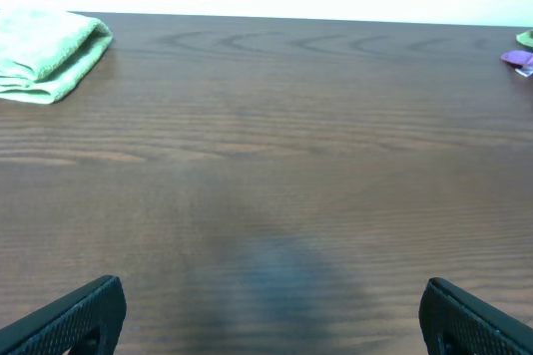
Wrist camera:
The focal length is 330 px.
1. How do I reposition the tool tip sideways and up or down so it's aimed at the cloth at (35, 48)?
260mm left; 47mm up
2. Robot, how far forward along the gripper's pointing direction is the cloth at (35, 48) from your fingertips?
312mm
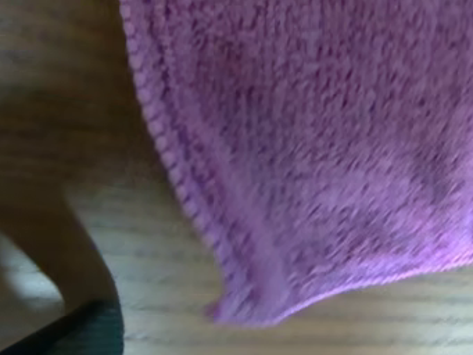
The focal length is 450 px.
3. How do I reposition the tool tip sideways and up or down so it's aimed at the purple cloth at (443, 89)?
35mm right; 40mm up
4. Robot, how far forward along the gripper's pointing direction is the purple cloth from your fingertips?
38mm
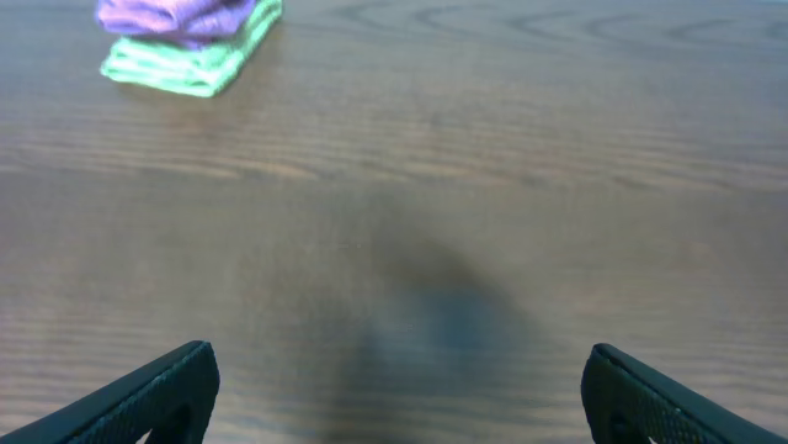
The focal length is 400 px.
5. How do I reposition the tool tip sideways and up or down so it's aimed at the purple cloth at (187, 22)?
173mm left; 77mm up
6. Robot, how far forward along the gripper's pointing direction is the purple cloth from your fingertips?
296mm
